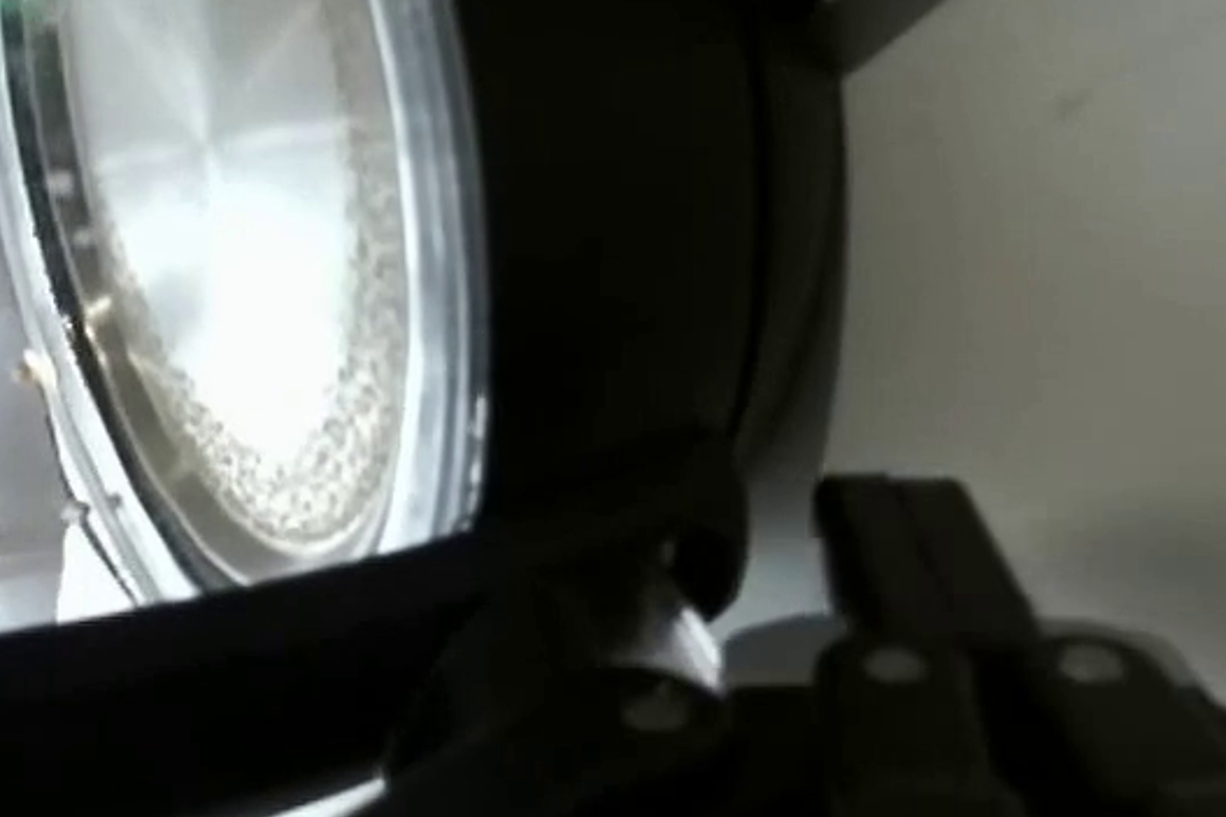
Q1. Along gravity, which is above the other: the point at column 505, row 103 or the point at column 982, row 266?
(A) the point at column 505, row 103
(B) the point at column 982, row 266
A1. A

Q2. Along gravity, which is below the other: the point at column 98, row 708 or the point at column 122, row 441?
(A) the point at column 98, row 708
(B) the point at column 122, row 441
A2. B

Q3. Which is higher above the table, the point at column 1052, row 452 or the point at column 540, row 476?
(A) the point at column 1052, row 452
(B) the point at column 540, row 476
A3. B

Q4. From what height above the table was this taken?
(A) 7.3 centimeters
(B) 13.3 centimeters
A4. B

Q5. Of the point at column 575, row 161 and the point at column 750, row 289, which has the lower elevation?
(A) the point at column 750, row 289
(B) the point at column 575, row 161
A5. A

